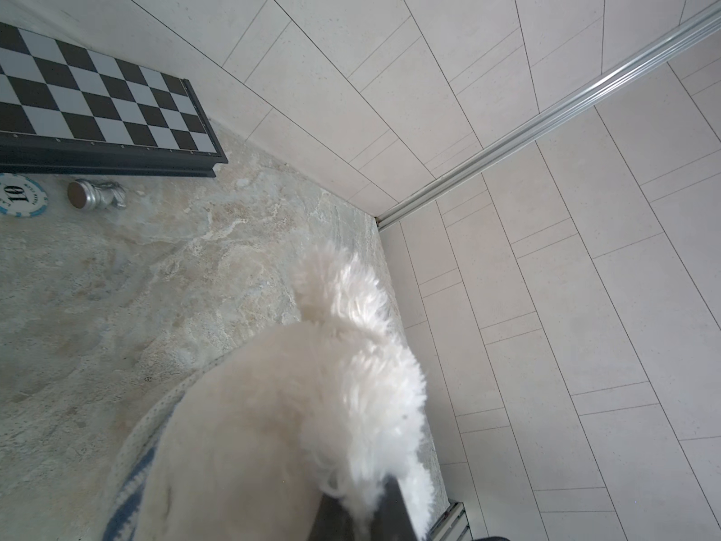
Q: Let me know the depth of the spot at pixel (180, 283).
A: 372 millimetres
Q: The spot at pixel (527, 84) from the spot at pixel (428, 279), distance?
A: 462 millimetres
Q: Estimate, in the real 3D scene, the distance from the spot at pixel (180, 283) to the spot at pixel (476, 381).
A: 667 millimetres
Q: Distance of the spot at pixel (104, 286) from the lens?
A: 308 millimetres
